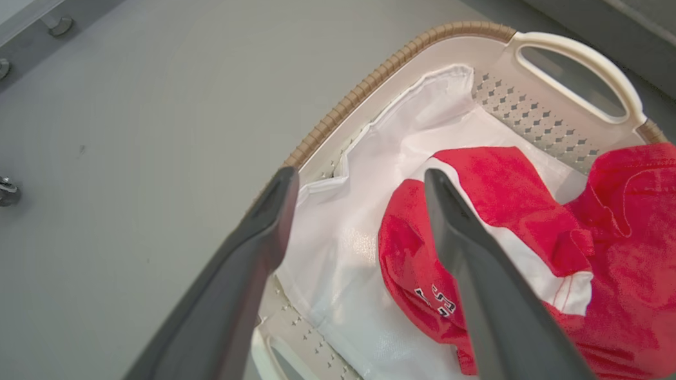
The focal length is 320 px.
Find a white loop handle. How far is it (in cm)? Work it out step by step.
Location: (562, 46)
Edge pixels: (520, 33), (646, 117)
Span in the image = sqrt((646 - 520)^2 + (117 - 33)^2) = 151 px
Real span ≈ 10.1 cm
Depth = focal length * real span / span in the image = 320 * 10.1 / 151 = 21.4 cm
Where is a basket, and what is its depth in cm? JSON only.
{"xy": [548, 114], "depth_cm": 25.5}
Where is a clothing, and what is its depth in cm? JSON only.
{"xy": [623, 234], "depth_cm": 19.6}
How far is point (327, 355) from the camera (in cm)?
22.1
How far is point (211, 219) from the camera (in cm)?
32.9
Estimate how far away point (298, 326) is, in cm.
22.2
